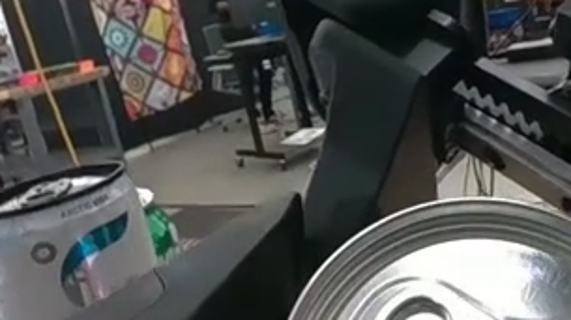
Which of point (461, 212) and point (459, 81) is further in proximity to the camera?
point (459, 81)

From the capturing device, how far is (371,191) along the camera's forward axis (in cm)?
11.5

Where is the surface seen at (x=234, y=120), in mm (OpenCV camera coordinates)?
(-440, -375, 5868)

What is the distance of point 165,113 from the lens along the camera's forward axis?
18.703 ft

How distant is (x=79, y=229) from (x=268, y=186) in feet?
12.538

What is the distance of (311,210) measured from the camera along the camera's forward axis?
0.386 feet

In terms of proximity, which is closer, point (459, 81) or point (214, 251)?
point (214, 251)

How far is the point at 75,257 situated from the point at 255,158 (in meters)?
4.492

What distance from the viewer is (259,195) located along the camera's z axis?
3.932 meters

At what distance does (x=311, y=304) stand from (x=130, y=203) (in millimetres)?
174

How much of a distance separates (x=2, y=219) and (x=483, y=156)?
167 mm

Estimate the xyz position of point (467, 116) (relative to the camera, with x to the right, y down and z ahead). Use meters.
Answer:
(0.039, -0.009, 0.125)

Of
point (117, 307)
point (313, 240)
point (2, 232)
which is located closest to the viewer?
point (117, 307)

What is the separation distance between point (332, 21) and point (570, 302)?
7.1 centimetres

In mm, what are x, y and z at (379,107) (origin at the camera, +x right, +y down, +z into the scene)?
(18, -10, 115)

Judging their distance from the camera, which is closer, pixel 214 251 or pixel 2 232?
pixel 214 251

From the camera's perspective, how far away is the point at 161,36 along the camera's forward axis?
18.358ft

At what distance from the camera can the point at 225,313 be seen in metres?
0.074

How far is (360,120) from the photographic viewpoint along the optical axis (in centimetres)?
11.7

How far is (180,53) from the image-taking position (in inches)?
222.47

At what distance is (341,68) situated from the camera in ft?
0.388

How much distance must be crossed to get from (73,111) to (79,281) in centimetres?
468.9

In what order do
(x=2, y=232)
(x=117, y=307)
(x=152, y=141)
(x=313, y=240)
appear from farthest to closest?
(x=152, y=141), (x=2, y=232), (x=313, y=240), (x=117, y=307)
